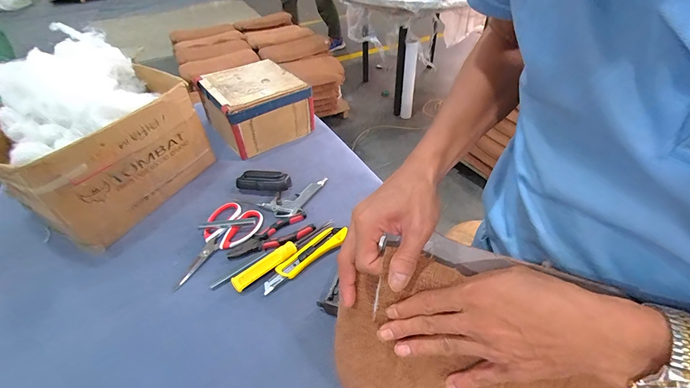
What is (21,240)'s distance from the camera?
2.012ft

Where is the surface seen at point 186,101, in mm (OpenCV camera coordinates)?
(-309, -180, 624)

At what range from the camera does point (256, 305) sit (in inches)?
19.42

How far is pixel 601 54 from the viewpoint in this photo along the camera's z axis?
0.183 metres

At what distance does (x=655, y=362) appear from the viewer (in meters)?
0.194

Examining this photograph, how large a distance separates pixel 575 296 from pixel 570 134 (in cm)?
11.5

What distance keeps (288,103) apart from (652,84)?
26.18 inches

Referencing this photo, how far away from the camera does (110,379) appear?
1.372ft

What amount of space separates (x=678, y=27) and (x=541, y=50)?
76mm

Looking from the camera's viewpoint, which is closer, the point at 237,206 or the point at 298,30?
the point at 237,206

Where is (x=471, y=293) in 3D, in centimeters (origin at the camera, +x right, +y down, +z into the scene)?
(10.3, 8.1, 26.2)

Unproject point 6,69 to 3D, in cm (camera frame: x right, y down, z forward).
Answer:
(-54.3, -19.9, 51.3)

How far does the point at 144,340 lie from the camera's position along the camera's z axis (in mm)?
449

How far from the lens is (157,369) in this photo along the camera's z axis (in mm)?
426

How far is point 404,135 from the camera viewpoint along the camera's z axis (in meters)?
2.088

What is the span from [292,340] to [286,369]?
3.9cm

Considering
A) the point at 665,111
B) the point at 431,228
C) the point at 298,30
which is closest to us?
the point at 665,111

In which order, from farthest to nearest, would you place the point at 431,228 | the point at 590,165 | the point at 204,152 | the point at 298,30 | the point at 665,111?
the point at 298,30
the point at 204,152
the point at 431,228
the point at 590,165
the point at 665,111

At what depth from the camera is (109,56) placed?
623mm

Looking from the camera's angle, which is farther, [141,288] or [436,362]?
[141,288]

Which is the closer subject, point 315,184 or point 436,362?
point 436,362

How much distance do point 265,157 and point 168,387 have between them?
0.489m
